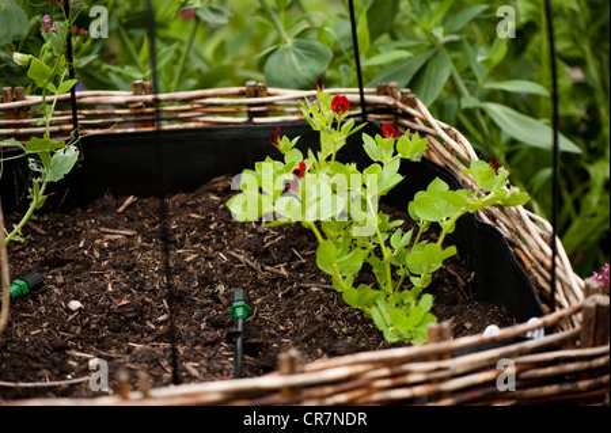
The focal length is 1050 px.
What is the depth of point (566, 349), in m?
0.867
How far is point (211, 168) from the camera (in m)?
1.249
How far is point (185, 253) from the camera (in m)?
1.133
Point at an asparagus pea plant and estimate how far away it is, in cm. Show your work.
Pixel: (361, 213)
Edge pixels: (272, 143), (440, 265)
Span in pixels = √((440 - 272)² + (265 - 143)²) = 208 px
Real span ≈ 19.3 cm
Depth = focal length · real span / span in pixels = 1050 · 19.3 / 208 = 97.4 cm
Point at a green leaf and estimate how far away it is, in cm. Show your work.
Pixel: (527, 128)
Edge pixels: (481, 106), (580, 152)
Span in pixels = √((580 - 481)² + (152 - 106)²) = 109 px
Real span ≈ 14.1 cm
Depth = focal length · real span / span in pixels = 1050 · 14.1 / 109 = 135.8 cm
